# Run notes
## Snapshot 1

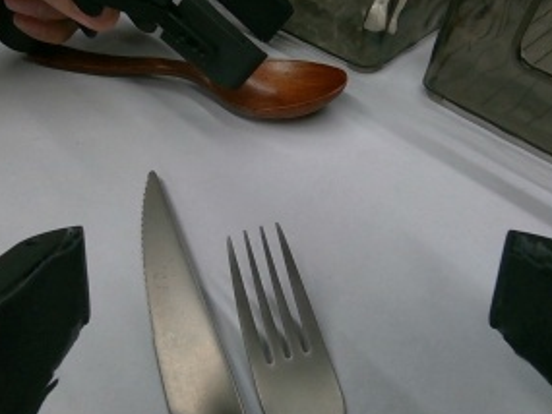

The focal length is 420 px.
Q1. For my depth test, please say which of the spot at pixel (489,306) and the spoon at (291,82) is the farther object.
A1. The spoon at (291,82).

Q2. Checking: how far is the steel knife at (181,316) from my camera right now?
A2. 136 mm.

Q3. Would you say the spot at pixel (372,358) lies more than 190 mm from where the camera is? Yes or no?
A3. No.

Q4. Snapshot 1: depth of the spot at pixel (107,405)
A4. 118 mm.

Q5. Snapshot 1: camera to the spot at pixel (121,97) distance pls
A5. 212 mm.

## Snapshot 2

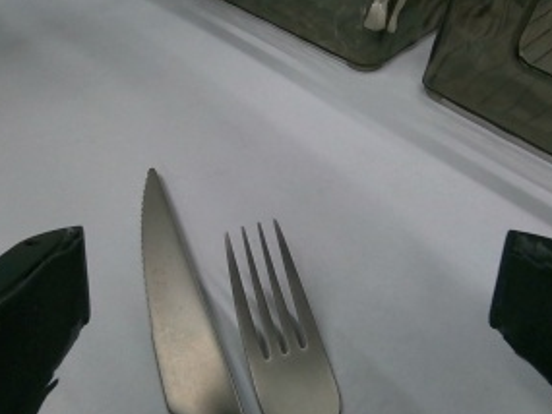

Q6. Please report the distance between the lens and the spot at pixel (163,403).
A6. 120 mm.

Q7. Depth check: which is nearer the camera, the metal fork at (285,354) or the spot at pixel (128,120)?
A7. The metal fork at (285,354).

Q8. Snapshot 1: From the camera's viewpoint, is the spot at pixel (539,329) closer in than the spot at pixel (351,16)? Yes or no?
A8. Yes.

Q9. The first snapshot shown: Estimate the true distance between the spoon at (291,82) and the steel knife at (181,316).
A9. 115 mm.

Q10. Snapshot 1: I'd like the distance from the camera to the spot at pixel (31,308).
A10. 62 mm.

